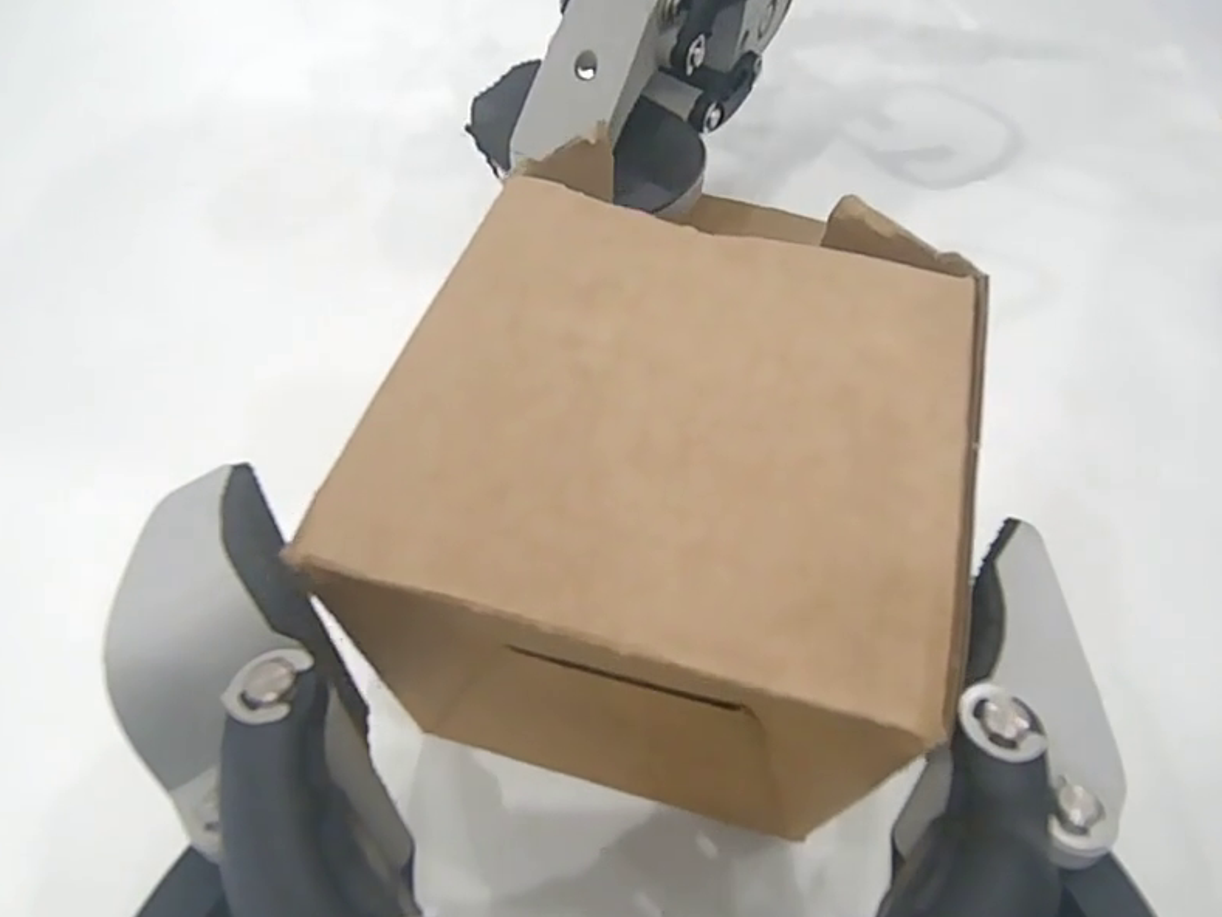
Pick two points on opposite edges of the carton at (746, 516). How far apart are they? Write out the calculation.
True size ~ 8.0 cm
Edge pixels: (371, 401), (965, 583)
Size in pixels = sqrt((965 - 371)**2 + (583 - 401)**2) = 621 px
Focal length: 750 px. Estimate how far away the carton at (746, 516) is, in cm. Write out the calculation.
Depth = focal length * true size / size in pixels = 750 * 8.0 / 621 = 9.7 cm
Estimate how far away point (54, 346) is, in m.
0.21
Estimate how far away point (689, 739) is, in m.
0.11
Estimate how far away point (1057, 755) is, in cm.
8.3
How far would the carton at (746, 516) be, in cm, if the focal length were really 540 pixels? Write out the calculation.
Depth = focal length * true size / size in pixels = 540 * 8.0 / 621 = 7.0 cm
